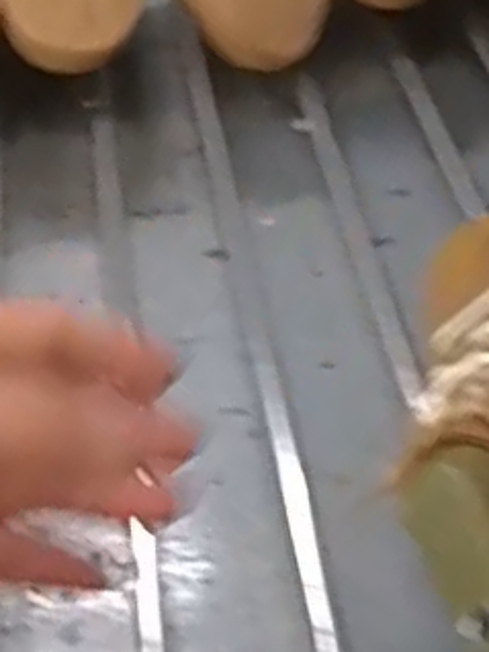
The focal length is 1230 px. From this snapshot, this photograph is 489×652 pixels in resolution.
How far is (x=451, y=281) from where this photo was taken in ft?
1.868

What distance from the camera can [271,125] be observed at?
810 mm

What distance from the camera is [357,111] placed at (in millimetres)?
811

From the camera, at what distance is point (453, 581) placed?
0.400 m

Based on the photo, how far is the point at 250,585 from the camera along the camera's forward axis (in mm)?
547

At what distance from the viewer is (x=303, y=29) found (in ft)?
2.383

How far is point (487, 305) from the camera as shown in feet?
1.704
